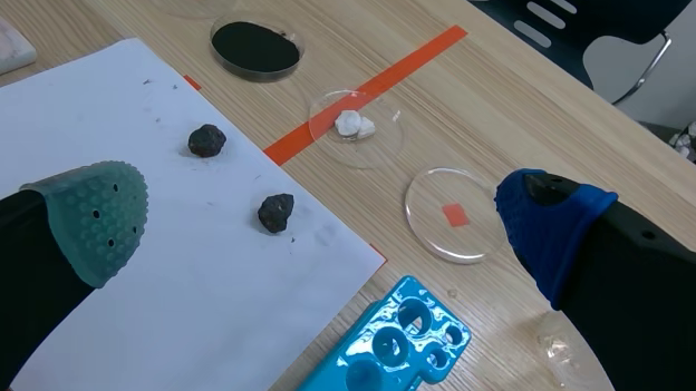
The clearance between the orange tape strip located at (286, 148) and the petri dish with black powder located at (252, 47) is 48 mm.
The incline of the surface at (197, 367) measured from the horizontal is 1 deg.
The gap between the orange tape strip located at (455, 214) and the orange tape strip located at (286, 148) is 121 mm.
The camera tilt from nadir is 34 deg.
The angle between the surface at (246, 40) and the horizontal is 3 deg.
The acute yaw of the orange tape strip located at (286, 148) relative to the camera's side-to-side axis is 49 deg.
